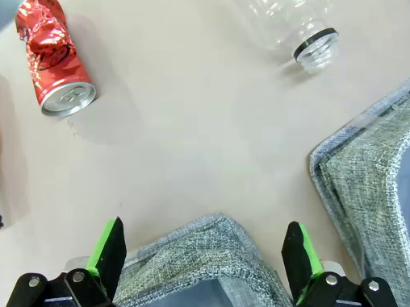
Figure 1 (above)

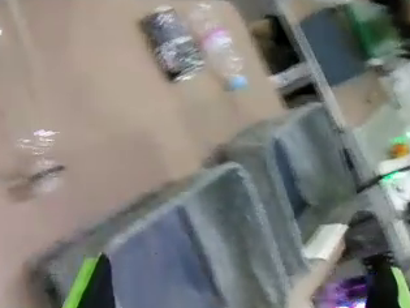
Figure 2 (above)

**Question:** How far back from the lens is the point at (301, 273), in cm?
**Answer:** Around 77.9 cm.

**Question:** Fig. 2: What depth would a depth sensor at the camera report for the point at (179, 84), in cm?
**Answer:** 76.1 cm or so.

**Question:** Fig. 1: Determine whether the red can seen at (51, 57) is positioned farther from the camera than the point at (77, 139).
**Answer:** no

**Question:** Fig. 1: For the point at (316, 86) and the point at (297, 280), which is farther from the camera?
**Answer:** The more distant is the point at (316, 86).

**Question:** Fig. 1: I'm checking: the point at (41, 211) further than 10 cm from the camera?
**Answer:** yes

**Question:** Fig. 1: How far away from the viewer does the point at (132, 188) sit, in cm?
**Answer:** About 25.1 cm.

